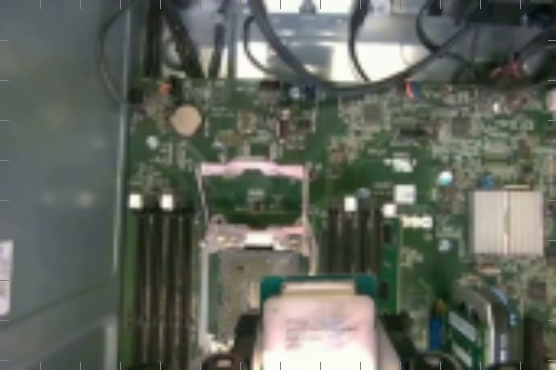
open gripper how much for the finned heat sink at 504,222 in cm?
about 4.5 cm
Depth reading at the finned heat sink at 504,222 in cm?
about 25.5 cm
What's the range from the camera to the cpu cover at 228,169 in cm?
about 22.2 cm
